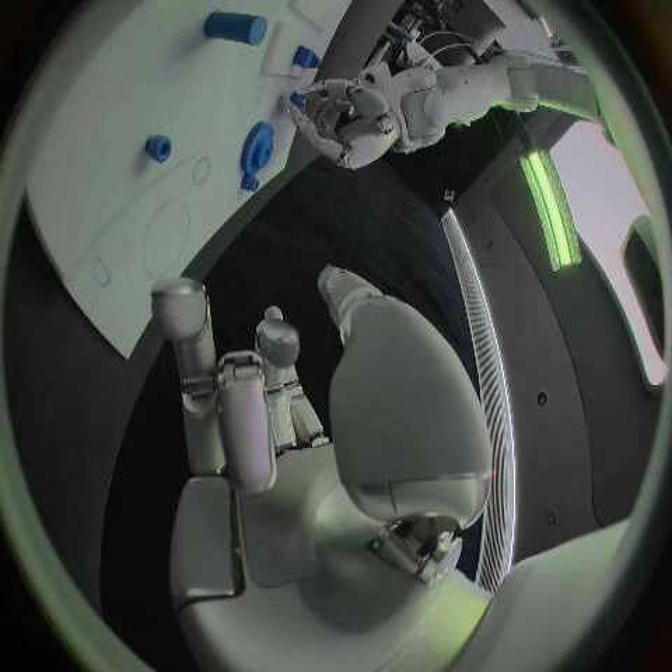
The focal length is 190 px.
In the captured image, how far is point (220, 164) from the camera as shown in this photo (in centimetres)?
14.7

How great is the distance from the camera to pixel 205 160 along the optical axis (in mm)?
122

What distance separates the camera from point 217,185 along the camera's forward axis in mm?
163

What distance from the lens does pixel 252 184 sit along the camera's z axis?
0.705ft

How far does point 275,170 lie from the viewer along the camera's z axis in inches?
11.66

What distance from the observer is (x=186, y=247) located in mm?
162

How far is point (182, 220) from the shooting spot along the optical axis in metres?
0.135

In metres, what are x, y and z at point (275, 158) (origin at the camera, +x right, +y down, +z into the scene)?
(-0.100, -0.251, 0.268)

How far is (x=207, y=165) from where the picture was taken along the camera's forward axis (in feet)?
0.426

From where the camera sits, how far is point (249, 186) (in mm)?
216
